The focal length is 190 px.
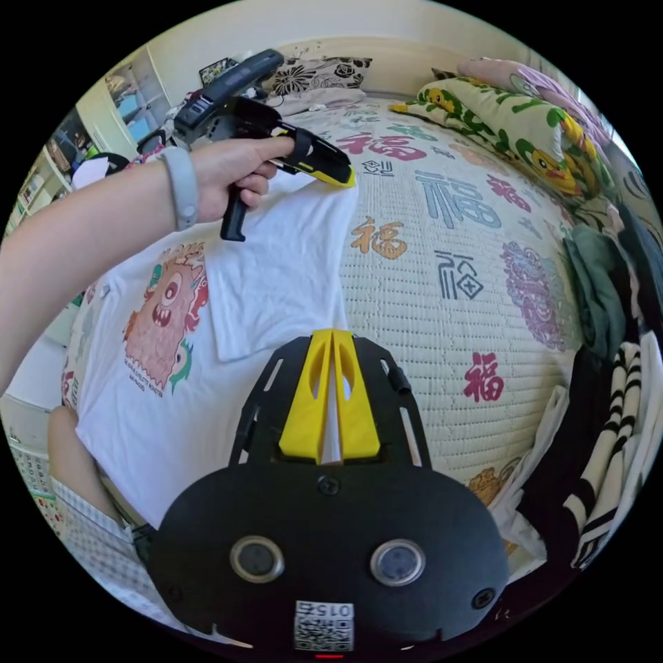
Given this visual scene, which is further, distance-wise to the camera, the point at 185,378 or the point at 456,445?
the point at 185,378

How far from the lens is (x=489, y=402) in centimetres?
16.6

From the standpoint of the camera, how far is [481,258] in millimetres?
220

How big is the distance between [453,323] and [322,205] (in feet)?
0.862

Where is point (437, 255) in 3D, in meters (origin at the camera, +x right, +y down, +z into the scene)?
(0.148, -0.113, 0.228)

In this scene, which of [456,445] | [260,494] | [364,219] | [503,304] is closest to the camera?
[260,494]

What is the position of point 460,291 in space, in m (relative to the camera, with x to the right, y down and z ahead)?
(0.165, -0.058, 0.209)

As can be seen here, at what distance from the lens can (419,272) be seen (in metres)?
0.223

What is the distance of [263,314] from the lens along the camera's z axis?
0.229 metres

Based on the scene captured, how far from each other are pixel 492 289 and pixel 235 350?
34.8 centimetres

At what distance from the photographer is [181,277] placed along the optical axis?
27.8 cm

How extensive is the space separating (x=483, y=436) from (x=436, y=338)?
0.126 metres

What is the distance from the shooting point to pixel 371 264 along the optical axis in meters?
0.232

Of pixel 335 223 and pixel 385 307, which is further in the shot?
pixel 335 223

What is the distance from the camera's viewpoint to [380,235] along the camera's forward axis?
0.246m

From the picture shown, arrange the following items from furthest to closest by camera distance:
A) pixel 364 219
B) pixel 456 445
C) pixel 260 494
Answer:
pixel 364 219, pixel 456 445, pixel 260 494

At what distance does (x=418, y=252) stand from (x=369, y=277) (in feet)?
0.276

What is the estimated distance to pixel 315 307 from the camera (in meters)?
0.224

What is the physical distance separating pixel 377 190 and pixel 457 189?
180 millimetres

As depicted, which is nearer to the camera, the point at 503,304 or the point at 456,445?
the point at 456,445

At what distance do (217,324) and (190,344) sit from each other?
5.5 centimetres

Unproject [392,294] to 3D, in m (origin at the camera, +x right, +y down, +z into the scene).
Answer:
(0.074, -0.050, 0.218)

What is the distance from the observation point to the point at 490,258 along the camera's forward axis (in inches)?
8.62
